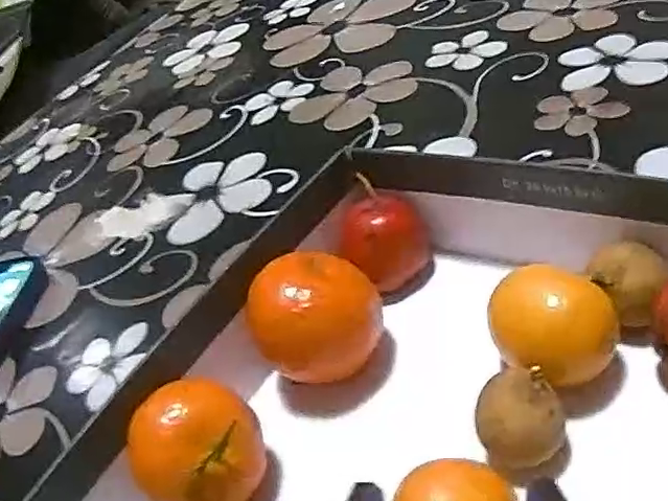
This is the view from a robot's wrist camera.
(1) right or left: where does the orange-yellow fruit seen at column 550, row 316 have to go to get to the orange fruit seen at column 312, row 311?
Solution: left
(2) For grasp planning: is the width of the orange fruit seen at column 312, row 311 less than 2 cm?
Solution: no
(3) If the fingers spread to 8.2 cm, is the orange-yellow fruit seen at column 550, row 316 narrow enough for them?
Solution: yes
